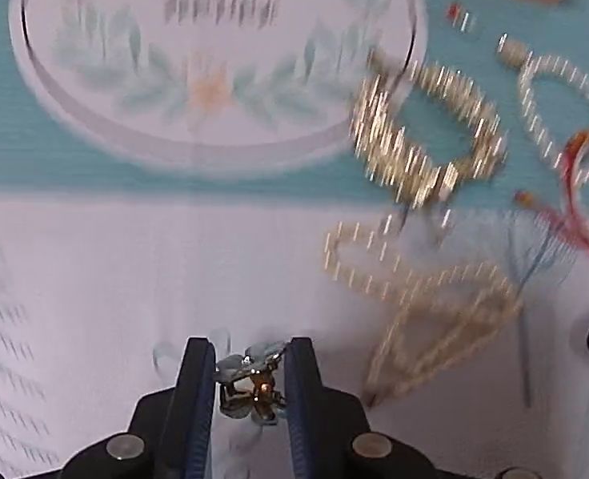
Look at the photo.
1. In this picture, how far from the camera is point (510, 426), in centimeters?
Approximately 17.7 centimeters.
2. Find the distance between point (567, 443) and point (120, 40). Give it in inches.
Approximately 10.3 inches.
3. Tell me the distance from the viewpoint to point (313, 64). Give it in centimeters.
Approximately 20.3 centimeters.
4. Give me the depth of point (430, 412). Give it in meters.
Approximately 0.172 meters.
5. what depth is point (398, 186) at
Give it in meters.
Approximately 0.184 meters.
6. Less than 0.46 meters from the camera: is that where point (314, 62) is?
Yes.
